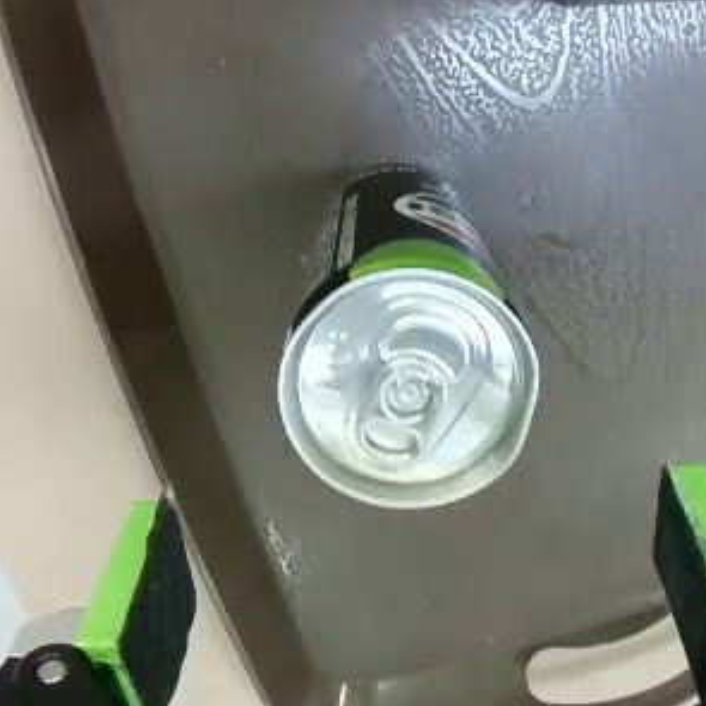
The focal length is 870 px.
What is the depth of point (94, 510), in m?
0.307
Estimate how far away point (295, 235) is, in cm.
28.1
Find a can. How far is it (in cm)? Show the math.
Pixel: (408, 379)
Edge pixels: (306, 302), (537, 389)
Size in the image = √((537 − 306)² + (389 − 302)²) = 247 px
Actual size ≈ 4.9 cm
Depth = focal length × actual size / size in the image = 870 × 4.9 / 247 = 17.3 cm
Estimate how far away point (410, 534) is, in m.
0.313
